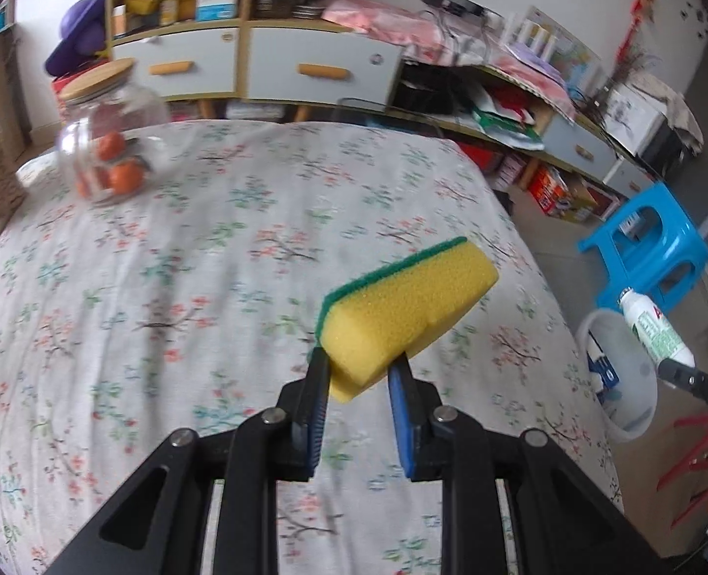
### Tell me how far into the scene the spot at pixel <586, 194> sits, measured from the camera. Answer in a sentence.
The picture puts the spot at pixel <586, 194> at a depth of 95.9 centimeters.

### Given 8 centimeters, is the spot at pixel <363, 501> nearer the camera than that?
no

### For the spot at pixel <227, 498> and the spot at pixel <250, 130>, whose distance to the camera is larger? Answer in a sentence.
Seen from the camera, of the spot at pixel <227, 498> and the spot at pixel <250, 130> the further one is the spot at pixel <250, 130>.

### distance the spot at pixel <586, 194> and the spot at pixel <363, 501>
Answer in a sentence.
In the real scene, the spot at pixel <586, 194> and the spot at pixel <363, 501> are separated by 137.1 centimeters, point to point.

### How much further away from here is the spot at pixel <578, 270> than the spot at pixel <427, 516>? Answer in a sentence.
Along the optical axis, the spot at pixel <578, 270> is offset behind the spot at pixel <427, 516> by 70.8 centimeters.

### How far does the spot at pixel <287, 234> lie from the point of view of this shot? Answer in a sentence.
From the viewpoint of this photo, the spot at pixel <287, 234> is 24.9 centimeters away.

